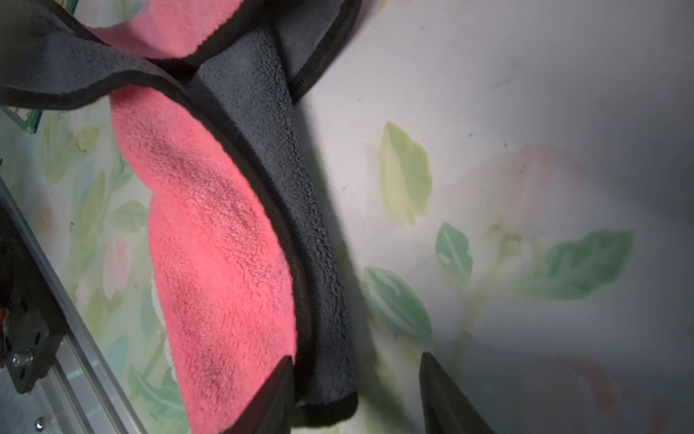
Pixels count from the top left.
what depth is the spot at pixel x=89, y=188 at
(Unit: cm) roughly 19.9 cm
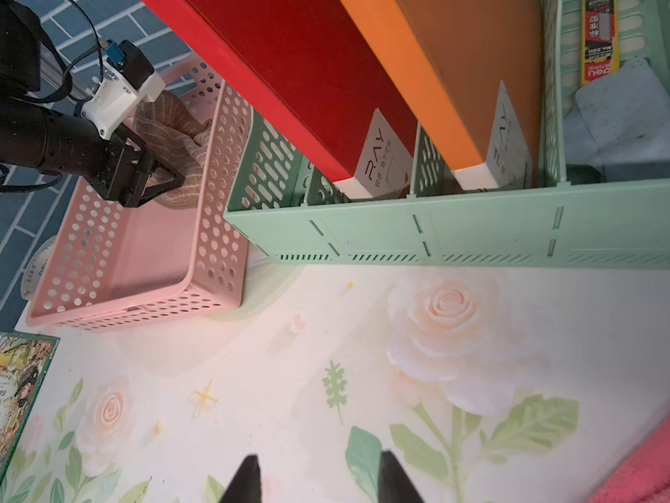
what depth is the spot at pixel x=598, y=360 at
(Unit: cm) roughly 23.5 cm
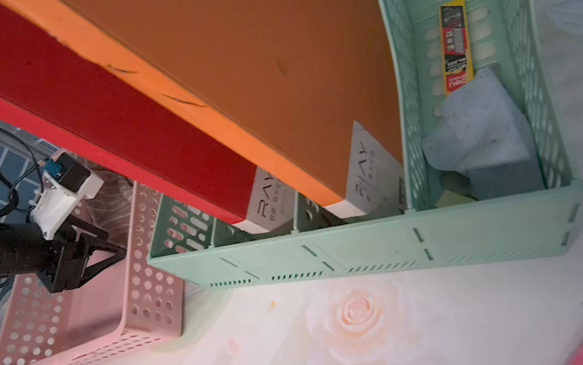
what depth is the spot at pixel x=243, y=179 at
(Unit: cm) roughly 27.0 cm
